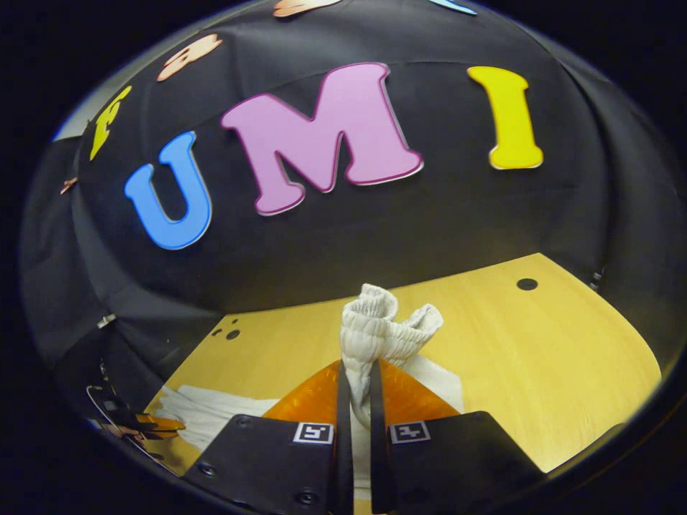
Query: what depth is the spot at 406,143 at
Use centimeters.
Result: Somewhere near 37.9 centimeters.
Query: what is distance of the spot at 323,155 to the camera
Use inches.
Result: 15.9 inches, roughly.
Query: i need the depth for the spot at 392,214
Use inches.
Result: I'd say 18.5 inches.
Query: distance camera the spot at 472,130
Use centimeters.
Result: That's 34.5 centimeters.
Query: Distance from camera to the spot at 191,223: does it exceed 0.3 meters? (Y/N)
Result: Y
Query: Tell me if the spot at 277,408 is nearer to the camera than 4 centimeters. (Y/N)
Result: N
